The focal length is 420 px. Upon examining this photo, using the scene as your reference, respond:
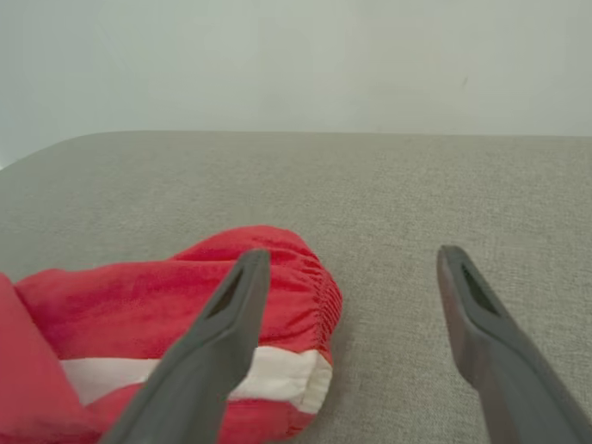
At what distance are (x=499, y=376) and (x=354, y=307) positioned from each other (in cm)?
15.0

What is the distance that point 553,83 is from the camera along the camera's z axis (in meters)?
0.456

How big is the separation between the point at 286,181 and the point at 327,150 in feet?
0.222

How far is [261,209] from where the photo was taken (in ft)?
1.044

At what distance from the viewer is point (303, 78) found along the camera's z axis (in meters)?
0.613

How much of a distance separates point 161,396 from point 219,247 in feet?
0.398

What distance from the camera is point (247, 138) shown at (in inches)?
18.19

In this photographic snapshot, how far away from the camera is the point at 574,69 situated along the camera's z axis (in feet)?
1.440

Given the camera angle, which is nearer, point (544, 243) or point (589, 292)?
point (589, 292)

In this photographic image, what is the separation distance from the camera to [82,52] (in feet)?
2.576

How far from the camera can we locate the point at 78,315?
171 millimetres

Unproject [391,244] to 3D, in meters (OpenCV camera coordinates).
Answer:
(0.058, 0.013, 0.249)

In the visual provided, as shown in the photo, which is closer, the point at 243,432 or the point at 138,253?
the point at 243,432

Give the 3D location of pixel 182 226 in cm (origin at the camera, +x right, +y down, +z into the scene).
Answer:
(-8.1, 0.4, 32.4)

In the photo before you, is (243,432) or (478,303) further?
(243,432)

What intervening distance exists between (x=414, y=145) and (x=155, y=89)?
53.4 cm

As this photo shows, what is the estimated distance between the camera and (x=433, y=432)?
15.5 cm

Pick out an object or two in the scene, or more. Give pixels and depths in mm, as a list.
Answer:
- garment (101, 328): 168 mm
